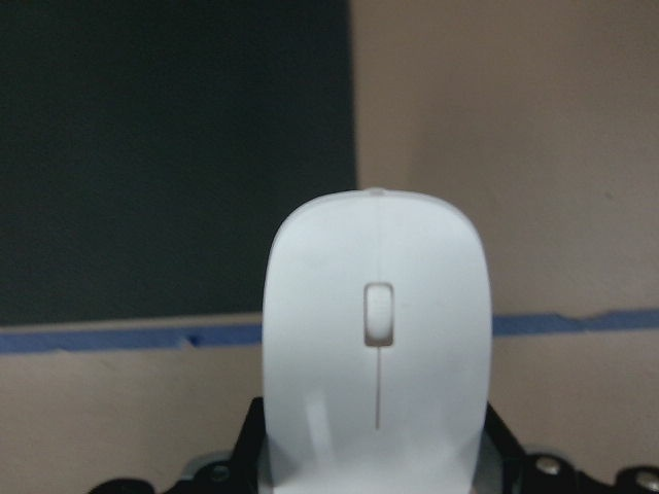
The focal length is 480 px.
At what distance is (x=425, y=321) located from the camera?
0.122 m

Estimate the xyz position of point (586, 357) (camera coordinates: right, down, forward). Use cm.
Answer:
(11.4, 4.9, 21.3)

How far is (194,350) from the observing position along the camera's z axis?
0.674 feet

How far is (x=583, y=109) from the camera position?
18.6cm

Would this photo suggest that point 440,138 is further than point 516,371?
No

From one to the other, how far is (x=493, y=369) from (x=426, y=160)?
99mm

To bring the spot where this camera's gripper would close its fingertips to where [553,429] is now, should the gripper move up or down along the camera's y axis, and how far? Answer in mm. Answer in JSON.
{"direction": "down", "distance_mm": 27}

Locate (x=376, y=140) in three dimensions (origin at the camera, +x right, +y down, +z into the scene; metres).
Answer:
(0.017, -0.041, 0.186)

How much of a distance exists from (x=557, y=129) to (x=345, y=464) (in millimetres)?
147

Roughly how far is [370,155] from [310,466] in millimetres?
113

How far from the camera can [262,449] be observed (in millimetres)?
127

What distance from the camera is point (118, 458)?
21.8 centimetres

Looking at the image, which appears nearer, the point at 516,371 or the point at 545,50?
the point at 545,50

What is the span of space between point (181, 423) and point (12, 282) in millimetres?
92

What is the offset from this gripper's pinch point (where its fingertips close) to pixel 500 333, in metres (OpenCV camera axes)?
(0.062, -0.020, 0.049)

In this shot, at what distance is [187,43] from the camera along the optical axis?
0.171 metres

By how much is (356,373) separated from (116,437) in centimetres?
14.7

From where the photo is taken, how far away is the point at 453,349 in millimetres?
124

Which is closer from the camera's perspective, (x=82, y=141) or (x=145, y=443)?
(x=82, y=141)

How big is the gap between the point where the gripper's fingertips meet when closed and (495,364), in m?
0.081

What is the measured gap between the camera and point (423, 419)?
127 millimetres

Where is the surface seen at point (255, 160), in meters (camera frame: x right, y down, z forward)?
(-0.029, -0.033, 0.184)

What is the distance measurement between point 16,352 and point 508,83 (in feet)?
0.748

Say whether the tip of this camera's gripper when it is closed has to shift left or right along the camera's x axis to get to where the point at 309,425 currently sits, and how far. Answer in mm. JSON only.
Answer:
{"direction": "left", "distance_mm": 18}

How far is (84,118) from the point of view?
0.577ft
